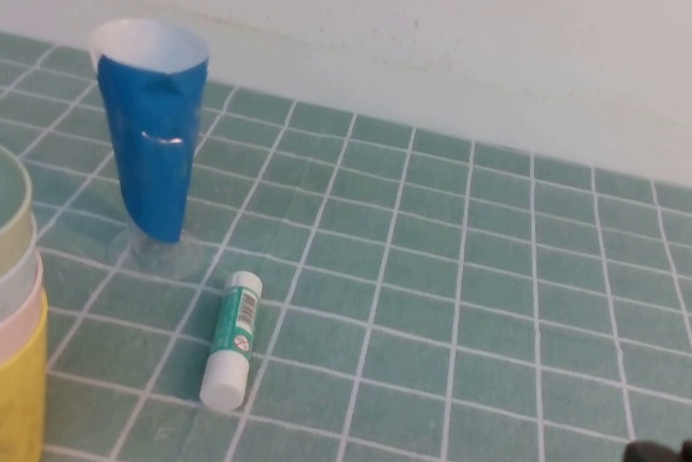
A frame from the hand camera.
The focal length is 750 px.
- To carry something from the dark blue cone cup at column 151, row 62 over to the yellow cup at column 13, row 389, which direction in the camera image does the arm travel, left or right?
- left
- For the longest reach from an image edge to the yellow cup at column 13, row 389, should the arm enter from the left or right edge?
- right
